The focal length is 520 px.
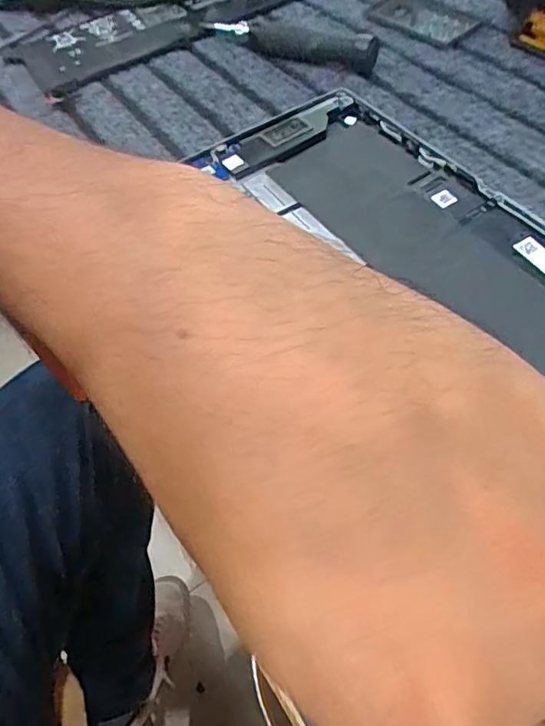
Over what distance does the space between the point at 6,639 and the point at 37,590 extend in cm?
4.4

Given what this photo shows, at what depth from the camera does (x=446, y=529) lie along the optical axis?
0.076m

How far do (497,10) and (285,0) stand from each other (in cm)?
16.4

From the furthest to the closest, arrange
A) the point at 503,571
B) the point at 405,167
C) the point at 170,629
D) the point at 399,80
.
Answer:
the point at 170,629
the point at 399,80
the point at 405,167
the point at 503,571

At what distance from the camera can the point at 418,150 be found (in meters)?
0.295

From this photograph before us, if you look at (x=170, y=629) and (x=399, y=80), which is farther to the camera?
(x=170, y=629)

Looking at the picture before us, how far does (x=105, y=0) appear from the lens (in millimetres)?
458

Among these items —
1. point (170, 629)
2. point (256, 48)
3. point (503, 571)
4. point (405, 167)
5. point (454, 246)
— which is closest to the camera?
point (503, 571)

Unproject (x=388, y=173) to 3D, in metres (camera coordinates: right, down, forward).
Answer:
(0.063, -0.104, 0.285)

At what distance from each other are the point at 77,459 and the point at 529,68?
18.19 inches

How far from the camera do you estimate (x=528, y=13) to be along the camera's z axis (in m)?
0.343

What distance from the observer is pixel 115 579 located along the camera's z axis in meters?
0.530

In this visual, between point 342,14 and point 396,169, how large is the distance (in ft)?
0.669

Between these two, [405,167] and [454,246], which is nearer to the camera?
[454,246]

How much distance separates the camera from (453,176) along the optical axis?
28.0 centimetres

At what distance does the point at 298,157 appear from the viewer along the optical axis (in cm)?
30.0

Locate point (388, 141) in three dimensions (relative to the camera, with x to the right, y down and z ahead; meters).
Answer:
(0.067, -0.128, 0.301)

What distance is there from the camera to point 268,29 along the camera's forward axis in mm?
382

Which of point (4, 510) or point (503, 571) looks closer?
point (503, 571)

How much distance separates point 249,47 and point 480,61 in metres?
0.166

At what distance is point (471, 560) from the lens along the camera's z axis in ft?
0.240

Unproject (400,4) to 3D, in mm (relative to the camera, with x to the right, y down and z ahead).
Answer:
(100, -282, 409)

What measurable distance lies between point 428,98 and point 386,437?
0.329m
